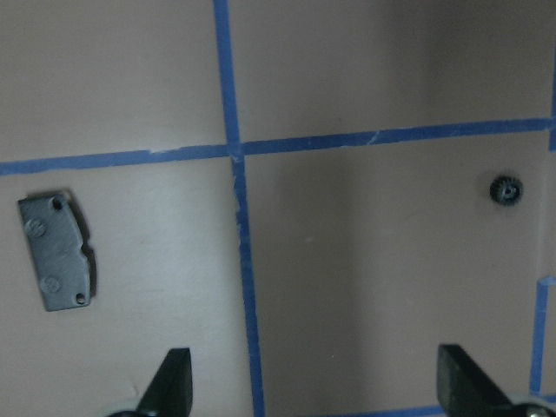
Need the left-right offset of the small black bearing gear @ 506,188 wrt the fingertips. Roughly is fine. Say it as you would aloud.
One hundred sixty millimetres right.
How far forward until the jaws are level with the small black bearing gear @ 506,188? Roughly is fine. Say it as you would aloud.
One hundred fifty-one millimetres.
